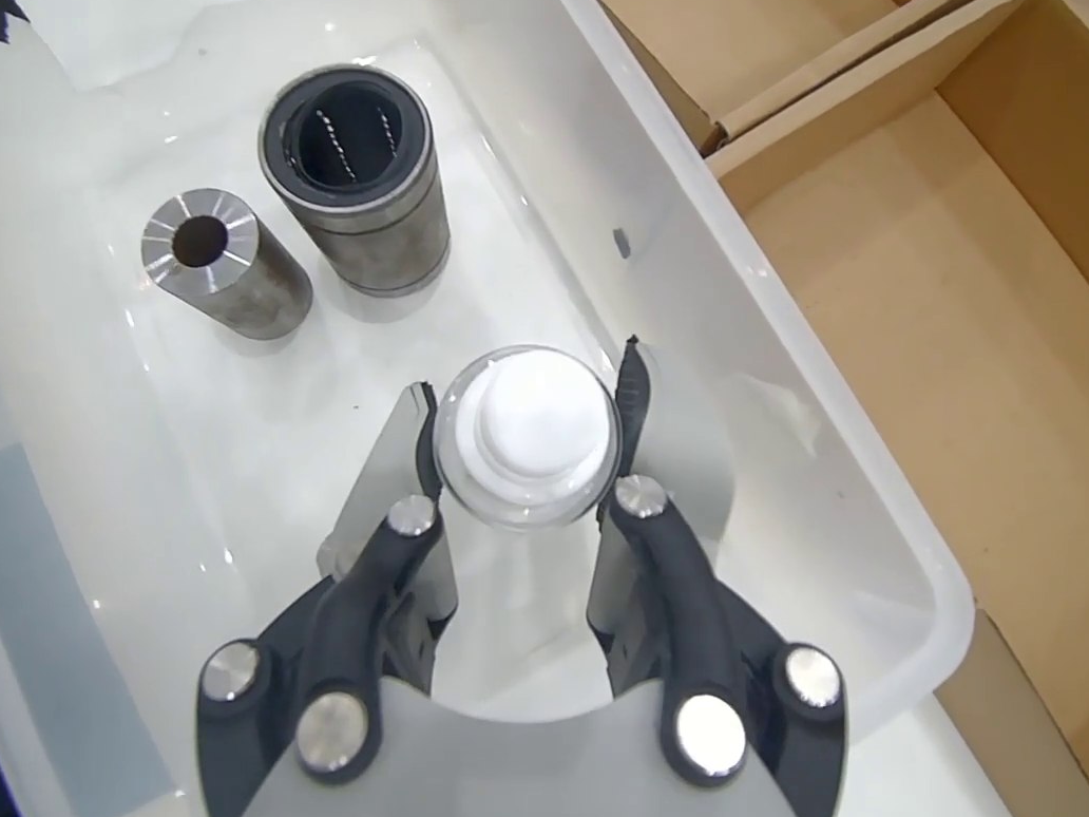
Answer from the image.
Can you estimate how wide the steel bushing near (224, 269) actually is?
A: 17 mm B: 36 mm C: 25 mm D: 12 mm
B
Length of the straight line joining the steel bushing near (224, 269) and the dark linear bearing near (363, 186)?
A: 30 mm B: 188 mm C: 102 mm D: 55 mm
D
